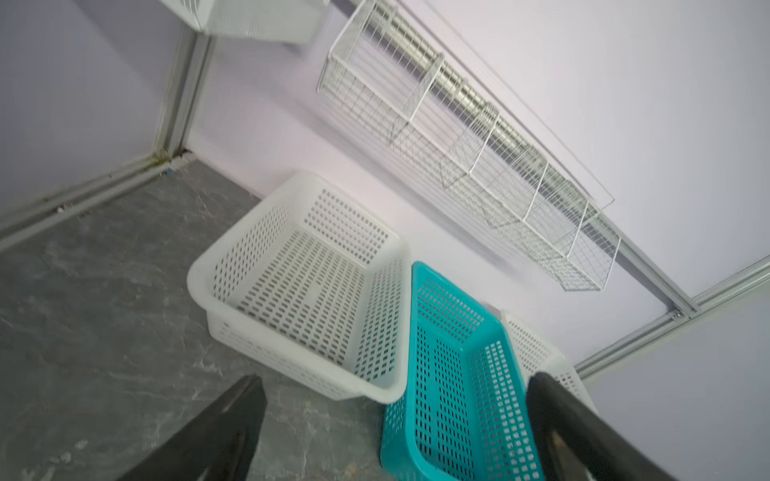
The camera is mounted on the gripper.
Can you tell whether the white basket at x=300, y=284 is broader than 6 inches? Yes
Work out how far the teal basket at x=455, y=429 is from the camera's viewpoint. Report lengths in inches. 18.2 inches
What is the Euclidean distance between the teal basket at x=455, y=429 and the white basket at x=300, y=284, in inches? 13.8 inches
